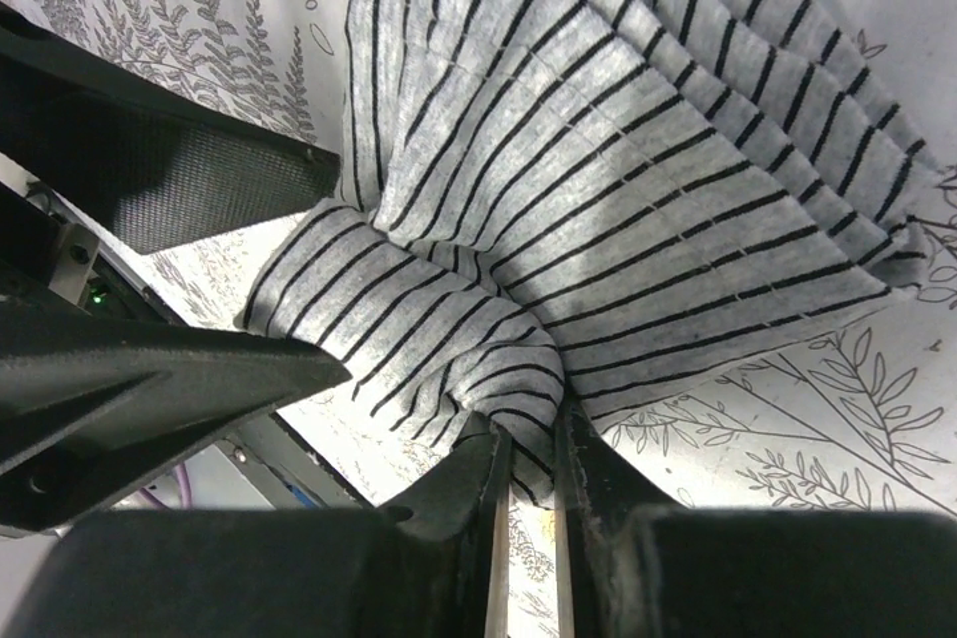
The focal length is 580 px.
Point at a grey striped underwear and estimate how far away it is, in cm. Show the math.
Location: (614, 218)
Edges: (275, 252), (921, 252)
Size in pixels = 921 - 275 = 646 px
Physical size: about 12.5 cm
Depth = focal length * physical size / size in pixels = 580 * 12.5 / 646 = 11.2 cm
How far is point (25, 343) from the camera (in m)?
0.10
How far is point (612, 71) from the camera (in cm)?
9.3
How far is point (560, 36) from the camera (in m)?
0.10
